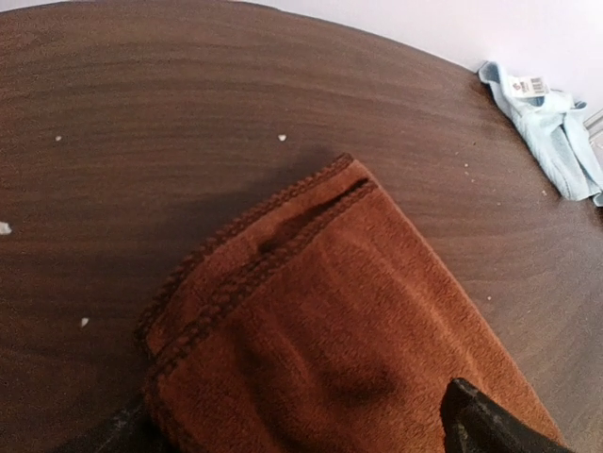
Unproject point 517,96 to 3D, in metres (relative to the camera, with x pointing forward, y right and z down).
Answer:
(0.273, 0.227, -0.152)

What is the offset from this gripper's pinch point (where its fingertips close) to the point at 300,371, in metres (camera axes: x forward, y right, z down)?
(0.013, -0.005, -0.005)

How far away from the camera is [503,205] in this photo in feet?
0.717

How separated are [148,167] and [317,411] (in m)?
0.119

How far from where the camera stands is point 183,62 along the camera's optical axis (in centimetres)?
15.1

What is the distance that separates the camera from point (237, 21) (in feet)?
0.596

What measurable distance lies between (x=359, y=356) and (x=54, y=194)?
14.1 cm

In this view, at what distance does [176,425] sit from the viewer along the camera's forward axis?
3.10 inches

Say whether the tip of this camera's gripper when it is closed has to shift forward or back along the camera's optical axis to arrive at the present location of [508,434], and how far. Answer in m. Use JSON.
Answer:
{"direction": "back", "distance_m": 0.038}

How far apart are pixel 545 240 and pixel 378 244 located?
201 millimetres

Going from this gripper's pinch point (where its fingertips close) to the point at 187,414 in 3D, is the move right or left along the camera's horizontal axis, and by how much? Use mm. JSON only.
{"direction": "left", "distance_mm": 39}

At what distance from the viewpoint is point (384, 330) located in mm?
124

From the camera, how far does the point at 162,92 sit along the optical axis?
0.139 metres

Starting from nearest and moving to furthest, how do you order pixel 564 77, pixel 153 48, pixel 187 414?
1. pixel 187 414
2. pixel 153 48
3. pixel 564 77

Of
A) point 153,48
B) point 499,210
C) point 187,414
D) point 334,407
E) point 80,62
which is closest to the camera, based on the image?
point 187,414

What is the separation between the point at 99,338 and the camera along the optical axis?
0.303 feet

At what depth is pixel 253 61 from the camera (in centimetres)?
17.0

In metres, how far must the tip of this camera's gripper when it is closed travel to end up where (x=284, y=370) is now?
0.016

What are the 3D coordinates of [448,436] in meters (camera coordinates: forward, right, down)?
(0.083, 0.046, 0.066)

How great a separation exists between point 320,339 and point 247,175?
7.8cm

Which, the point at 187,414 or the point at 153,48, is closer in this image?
the point at 187,414

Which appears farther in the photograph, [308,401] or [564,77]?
[564,77]

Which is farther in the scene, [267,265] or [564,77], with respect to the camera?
[564,77]

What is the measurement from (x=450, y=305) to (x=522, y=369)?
9.2 centimetres

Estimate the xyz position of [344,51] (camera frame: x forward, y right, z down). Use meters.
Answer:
(0.211, 0.026, -0.139)

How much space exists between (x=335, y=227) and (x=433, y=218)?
0.241ft

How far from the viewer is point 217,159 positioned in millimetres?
137
